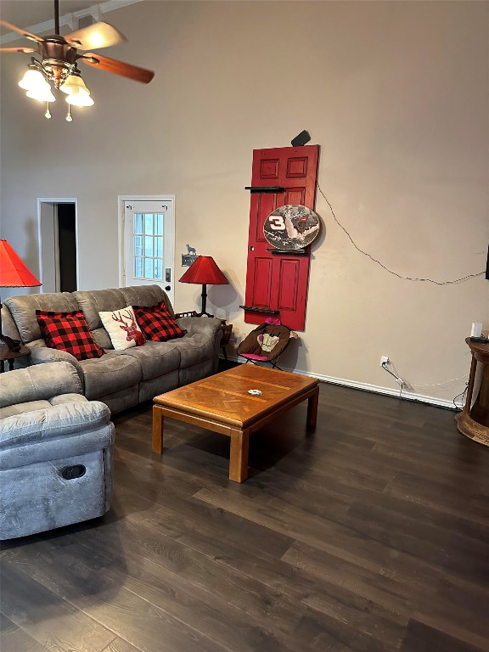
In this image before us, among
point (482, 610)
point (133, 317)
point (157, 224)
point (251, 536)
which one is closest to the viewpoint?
point (482, 610)

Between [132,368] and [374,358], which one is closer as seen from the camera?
[132,368]

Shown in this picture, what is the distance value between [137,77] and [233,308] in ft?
9.48

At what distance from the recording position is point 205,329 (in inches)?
186

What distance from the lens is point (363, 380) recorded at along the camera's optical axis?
4770 millimetres

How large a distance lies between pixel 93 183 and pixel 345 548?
5.90 meters

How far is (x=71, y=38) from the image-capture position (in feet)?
9.36

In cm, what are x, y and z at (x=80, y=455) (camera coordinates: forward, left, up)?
(221, 80, -63)

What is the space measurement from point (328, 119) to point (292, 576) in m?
4.22

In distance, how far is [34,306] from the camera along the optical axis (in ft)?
12.3

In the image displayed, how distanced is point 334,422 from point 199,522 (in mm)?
1791

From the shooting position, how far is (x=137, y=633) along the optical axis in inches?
66.6

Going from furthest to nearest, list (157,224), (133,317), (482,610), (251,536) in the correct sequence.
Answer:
(157,224) > (133,317) > (251,536) > (482,610)

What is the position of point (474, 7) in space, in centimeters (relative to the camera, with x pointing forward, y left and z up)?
(384, -196, 272)

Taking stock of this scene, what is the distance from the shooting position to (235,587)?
6.34 ft

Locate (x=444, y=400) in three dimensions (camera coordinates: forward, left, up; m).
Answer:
(4.36, -1.93, -0.72)

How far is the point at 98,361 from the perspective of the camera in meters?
3.67

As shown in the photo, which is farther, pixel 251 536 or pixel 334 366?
pixel 334 366

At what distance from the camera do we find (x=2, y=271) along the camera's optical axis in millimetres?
3154

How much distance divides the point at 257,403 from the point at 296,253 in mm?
2365

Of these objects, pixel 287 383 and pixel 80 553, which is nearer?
pixel 80 553

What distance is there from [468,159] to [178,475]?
363 cm

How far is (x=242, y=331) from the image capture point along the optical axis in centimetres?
553
